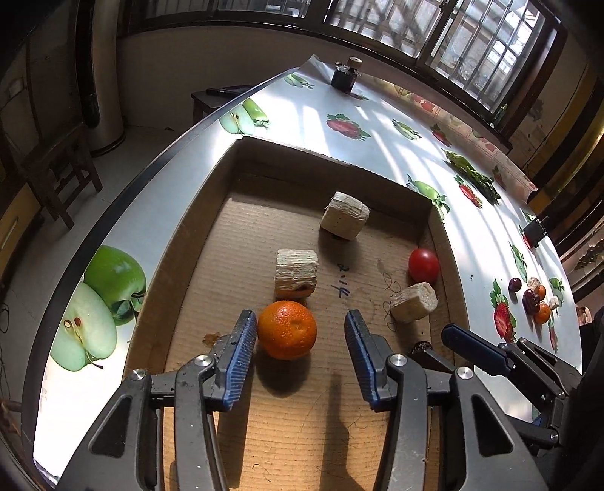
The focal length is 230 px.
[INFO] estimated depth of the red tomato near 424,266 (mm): 173
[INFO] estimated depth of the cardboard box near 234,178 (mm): 190
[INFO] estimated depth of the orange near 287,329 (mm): 110
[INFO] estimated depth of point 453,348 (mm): 122
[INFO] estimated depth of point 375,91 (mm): 493
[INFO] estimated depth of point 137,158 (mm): 1151
